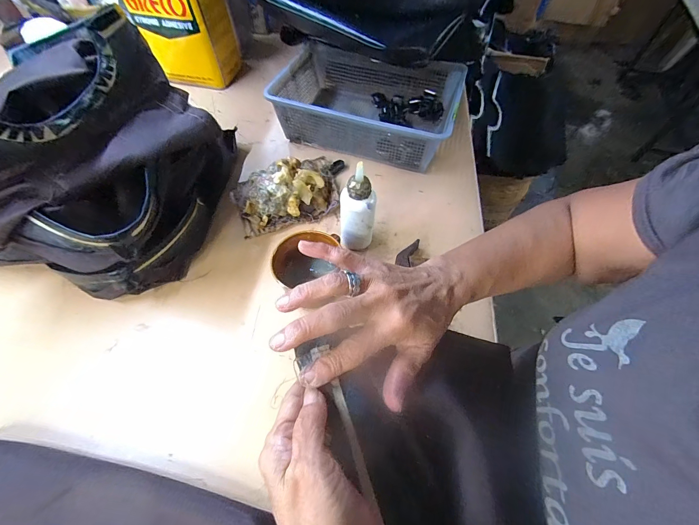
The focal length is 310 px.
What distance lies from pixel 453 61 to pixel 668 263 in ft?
1.68

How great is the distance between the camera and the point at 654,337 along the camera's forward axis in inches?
7.58

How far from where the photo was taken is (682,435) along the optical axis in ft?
0.54

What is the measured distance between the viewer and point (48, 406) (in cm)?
34.7

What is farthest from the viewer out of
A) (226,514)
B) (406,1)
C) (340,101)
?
(340,101)

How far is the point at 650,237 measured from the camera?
0.741 feet

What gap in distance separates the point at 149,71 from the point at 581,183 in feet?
6.71

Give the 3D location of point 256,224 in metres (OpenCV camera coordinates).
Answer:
(-0.138, -0.057, 0.461)

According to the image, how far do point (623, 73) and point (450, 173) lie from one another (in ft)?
7.88

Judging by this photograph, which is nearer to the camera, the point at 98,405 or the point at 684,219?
the point at 684,219

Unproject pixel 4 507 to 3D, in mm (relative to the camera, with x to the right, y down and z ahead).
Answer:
(-307, 218, 278)

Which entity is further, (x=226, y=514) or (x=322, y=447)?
(x=226, y=514)

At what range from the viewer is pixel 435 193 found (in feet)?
1.71

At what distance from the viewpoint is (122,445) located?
1.086 ft

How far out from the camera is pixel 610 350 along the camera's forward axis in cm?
21.3

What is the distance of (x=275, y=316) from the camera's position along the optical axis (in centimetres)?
39.8

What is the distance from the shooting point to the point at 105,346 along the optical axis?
38.5 cm

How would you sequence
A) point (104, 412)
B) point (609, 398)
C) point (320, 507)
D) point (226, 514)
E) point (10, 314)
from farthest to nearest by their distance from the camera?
point (10, 314) > point (104, 412) > point (226, 514) > point (609, 398) > point (320, 507)

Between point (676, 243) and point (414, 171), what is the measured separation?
1.251 feet

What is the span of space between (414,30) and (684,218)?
48.6 cm

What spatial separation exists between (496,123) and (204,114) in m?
1.10

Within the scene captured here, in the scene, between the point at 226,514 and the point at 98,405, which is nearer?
the point at 226,514

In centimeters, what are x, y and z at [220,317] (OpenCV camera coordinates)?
(-16.9, 7.2, 40.9)
